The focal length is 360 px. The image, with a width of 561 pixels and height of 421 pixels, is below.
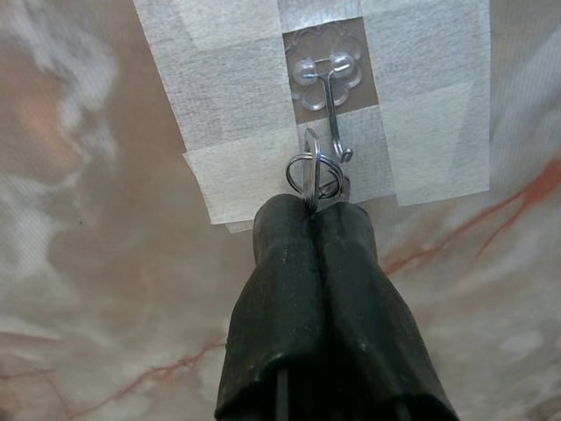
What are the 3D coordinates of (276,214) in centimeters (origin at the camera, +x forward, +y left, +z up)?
(10.7, 0.2, -0.1)

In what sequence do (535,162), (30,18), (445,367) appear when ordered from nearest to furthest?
(30,18), (535,162), (445,367)

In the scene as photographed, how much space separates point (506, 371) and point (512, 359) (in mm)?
14

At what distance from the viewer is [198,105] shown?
0.096 metres

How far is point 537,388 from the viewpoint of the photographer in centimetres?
23.2

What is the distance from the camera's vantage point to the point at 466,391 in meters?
0.220

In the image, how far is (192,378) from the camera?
17.1 cm

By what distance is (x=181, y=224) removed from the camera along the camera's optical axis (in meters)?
0.119

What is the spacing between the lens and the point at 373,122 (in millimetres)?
104

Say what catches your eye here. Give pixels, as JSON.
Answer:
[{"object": "silver key ring", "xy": [309, 167]}]

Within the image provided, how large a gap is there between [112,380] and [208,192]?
11.2 centimetres

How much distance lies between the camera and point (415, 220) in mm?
129

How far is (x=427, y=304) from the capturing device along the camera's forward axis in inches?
6.37

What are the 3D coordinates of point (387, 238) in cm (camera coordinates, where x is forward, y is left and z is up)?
(13.3, -3.9, -1.0)

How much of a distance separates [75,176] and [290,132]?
65 millimetres

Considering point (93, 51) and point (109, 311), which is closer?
point (93, 51)
